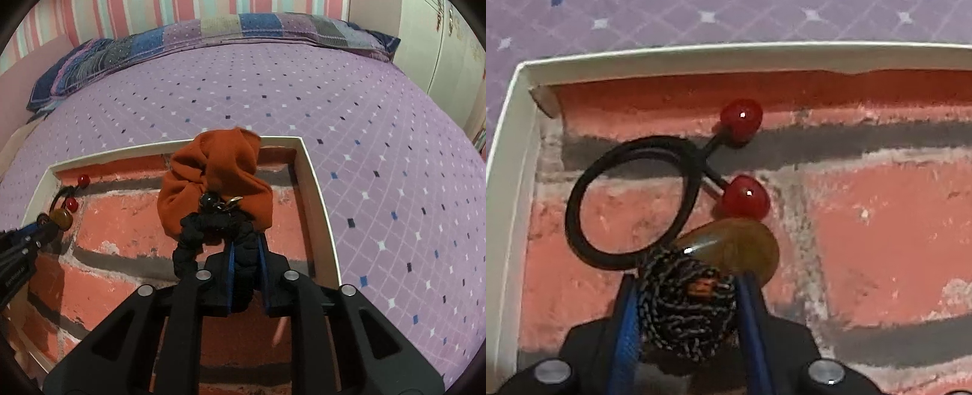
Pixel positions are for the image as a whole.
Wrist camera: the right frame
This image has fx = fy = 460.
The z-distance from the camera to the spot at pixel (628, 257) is 5.8 in.
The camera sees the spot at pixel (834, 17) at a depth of 8.5 in.
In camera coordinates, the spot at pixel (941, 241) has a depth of 6.1 in.
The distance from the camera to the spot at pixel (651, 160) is 6.6 in.
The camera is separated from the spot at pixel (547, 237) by 6.0 in.
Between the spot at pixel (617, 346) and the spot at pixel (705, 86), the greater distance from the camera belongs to the spot at pixel (705, 86).
